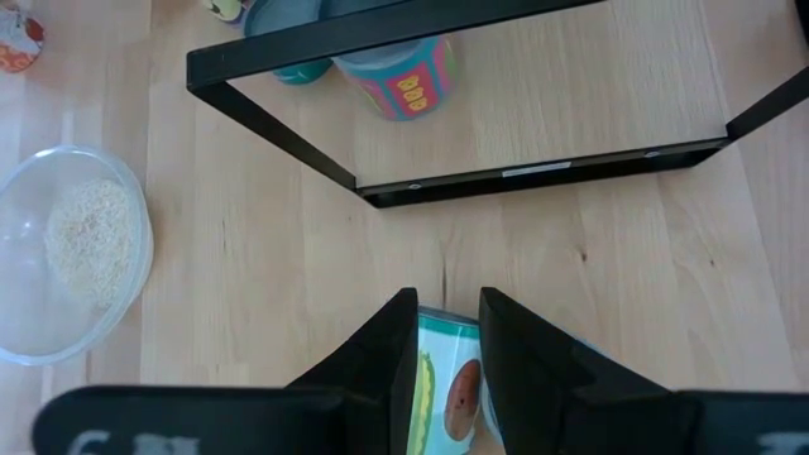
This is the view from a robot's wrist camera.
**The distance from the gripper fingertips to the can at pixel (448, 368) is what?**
0.106 meters in a straight line.

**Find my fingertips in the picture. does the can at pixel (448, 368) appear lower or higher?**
The can at pixel (448, 368) is lower in the picture.

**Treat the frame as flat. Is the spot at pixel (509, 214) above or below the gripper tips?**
The spot at pixel (509, 214) appears above the gripper tips in the frame.

